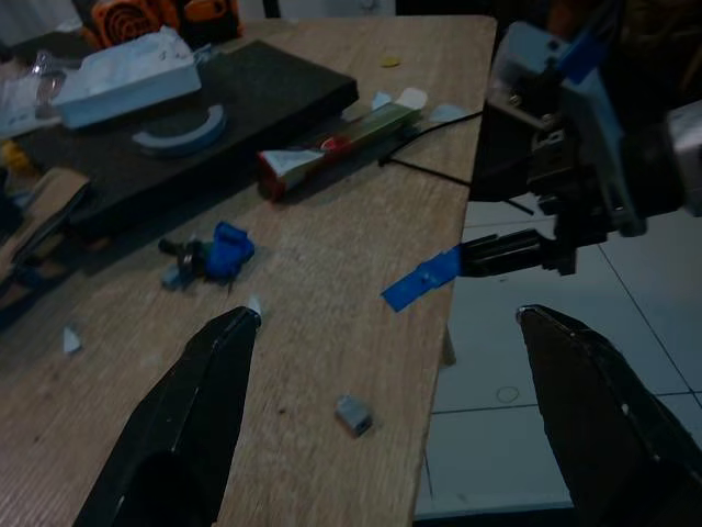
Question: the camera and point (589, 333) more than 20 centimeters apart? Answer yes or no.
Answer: No

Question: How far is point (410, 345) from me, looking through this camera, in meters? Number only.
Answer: 0.230

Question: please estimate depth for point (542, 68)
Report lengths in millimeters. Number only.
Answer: 211

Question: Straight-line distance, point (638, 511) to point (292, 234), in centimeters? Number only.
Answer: 25.0

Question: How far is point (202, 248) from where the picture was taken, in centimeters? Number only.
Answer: 26.7

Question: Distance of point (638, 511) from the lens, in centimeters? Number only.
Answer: 6.7

